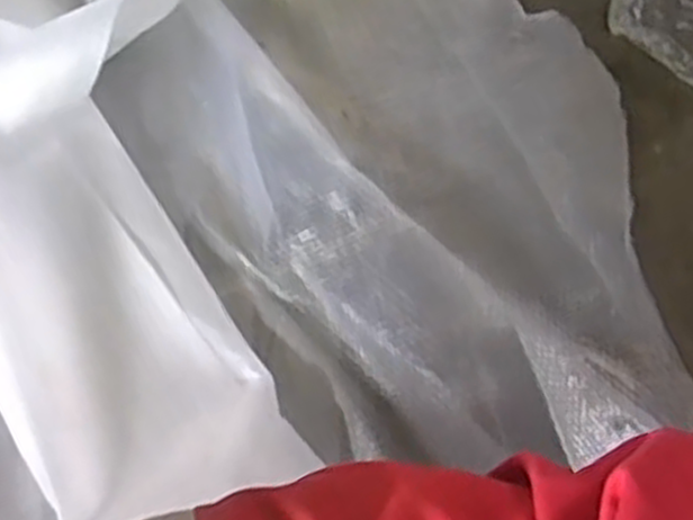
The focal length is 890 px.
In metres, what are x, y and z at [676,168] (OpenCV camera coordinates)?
(0.421, -0.116, 1.120)

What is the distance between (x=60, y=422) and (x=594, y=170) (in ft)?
2.294

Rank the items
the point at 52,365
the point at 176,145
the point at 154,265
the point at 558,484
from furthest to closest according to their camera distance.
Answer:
the point at 176,145 → the point at 154,265 → the point at 52,365 → the point at 558,484

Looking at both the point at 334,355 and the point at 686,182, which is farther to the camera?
the point at 686,182

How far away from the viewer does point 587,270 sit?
1.032m

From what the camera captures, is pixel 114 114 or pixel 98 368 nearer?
pixel 98 368

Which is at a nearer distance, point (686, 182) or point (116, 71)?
point (686, 182)

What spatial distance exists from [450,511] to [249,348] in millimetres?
646

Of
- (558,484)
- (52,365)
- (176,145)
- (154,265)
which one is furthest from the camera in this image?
(176,145)

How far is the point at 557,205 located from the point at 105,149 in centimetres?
57.5

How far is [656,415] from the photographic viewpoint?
36.21 inches

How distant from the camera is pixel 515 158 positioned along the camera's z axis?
112.8 cm

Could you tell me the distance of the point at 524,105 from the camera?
1.178 m

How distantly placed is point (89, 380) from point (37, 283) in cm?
13.2

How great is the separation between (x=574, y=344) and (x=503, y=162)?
0.905ft

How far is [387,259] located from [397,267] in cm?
1.8

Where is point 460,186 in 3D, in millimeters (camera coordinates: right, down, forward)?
(147, -94, 1136)

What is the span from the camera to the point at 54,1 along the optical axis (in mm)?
1334

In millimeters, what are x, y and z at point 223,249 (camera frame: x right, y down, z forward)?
(-145, -13, 1067)

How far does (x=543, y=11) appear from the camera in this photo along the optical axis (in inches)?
49.88

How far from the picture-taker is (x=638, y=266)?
1042mm

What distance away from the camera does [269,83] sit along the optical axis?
1.193 metres

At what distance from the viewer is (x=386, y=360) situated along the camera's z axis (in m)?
0.959
